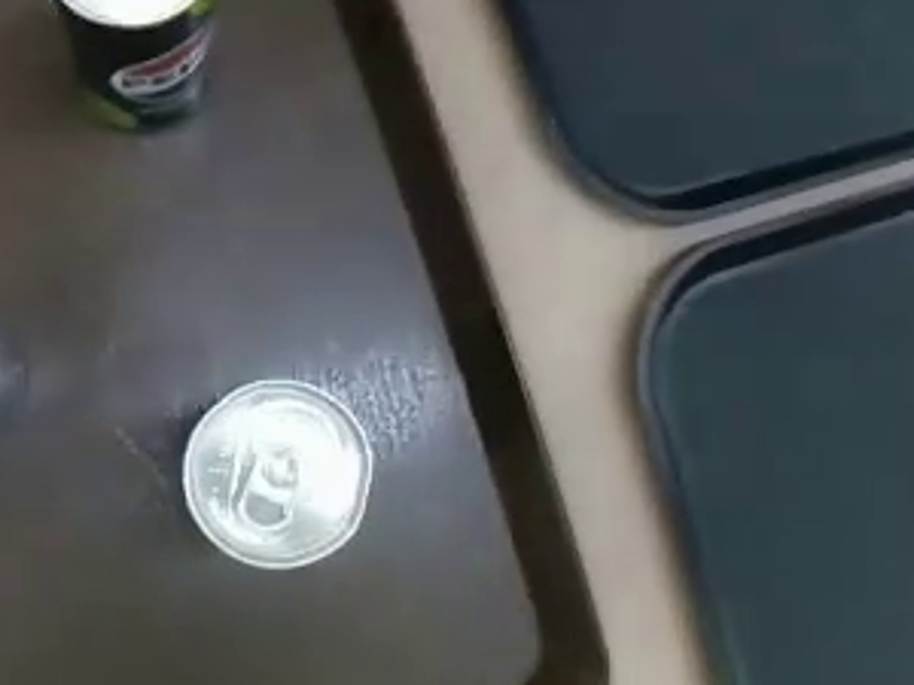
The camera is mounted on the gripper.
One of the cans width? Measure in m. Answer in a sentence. It's about 0.052 m across.
